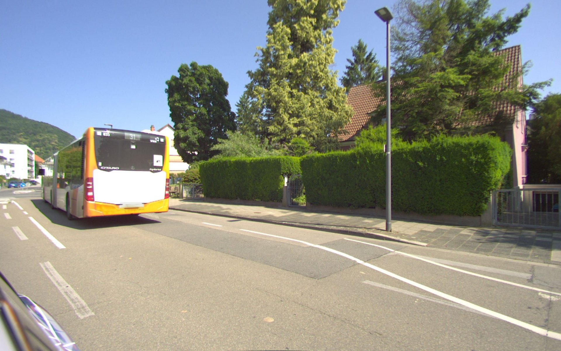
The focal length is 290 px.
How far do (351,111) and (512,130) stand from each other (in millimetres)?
10989

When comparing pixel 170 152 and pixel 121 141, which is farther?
pixel 170 152

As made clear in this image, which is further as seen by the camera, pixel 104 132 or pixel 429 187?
pixel 429 187

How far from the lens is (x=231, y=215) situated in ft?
38.5

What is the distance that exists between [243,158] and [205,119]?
1425 cm

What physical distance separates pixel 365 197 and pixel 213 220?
574 cm

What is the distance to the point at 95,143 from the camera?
814 cm

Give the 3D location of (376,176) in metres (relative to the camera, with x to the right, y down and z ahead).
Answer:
(3.56, 0.06, 10.36)

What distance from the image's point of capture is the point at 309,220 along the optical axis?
387 inches

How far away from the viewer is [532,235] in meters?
6.83

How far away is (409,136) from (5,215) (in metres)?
21.1

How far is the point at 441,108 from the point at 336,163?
22.2 ft

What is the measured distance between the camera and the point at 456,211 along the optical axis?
8.81 meters

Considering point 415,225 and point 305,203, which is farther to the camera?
point 305,203

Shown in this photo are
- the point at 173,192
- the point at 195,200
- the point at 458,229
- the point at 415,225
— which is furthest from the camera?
the point at 195,200

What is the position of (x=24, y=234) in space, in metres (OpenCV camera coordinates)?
(-6.83, 1.58, 7.92)

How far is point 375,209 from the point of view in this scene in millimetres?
10696

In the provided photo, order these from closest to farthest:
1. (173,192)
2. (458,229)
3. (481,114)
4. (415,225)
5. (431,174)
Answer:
(458,229)
(415,225)
(431,174)
(173,192)
(481,114)

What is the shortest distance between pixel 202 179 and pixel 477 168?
1452 cm

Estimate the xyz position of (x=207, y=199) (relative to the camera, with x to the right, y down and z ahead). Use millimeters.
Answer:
(-4357, 1512, 18440)

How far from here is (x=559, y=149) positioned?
900 inches

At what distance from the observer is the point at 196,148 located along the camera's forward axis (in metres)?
27.6

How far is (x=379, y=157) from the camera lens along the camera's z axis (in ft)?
33.6
